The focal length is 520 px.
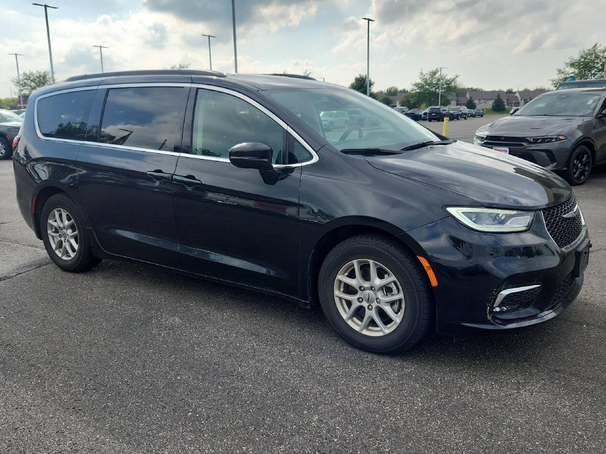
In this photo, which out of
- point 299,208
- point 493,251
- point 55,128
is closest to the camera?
point 493,251

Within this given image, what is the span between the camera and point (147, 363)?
3.10 metres

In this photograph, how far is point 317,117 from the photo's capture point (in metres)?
3.59

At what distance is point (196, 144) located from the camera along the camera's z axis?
146 inches

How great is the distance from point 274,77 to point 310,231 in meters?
1.56

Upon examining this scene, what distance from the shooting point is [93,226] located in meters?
4.39

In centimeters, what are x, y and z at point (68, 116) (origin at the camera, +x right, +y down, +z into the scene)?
(-207, -98, 456)

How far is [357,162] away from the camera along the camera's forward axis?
3.16 m

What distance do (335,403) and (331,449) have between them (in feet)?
1.20

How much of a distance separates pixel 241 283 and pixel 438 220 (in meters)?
1.51

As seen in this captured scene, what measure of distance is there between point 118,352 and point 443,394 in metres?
1.97

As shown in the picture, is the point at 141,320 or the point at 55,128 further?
the point at 55,128

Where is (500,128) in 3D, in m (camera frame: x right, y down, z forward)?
(3.34, -1.67, 8.75)

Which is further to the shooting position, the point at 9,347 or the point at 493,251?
the point at 9,347

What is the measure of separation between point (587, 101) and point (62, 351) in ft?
30.5

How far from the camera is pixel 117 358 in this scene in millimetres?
3176

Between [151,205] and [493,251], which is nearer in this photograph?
[493,251]

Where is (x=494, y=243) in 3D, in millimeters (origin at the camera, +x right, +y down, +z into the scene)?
(1014, 88, 2733)

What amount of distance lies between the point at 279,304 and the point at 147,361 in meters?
1.17

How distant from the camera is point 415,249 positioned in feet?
9.38

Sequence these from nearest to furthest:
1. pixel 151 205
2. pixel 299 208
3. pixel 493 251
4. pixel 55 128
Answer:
pixel 493 251, pixel 299 208, pixel 151 205, pixel 55 128

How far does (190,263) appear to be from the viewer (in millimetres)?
3868

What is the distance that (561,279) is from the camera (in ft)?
9.56
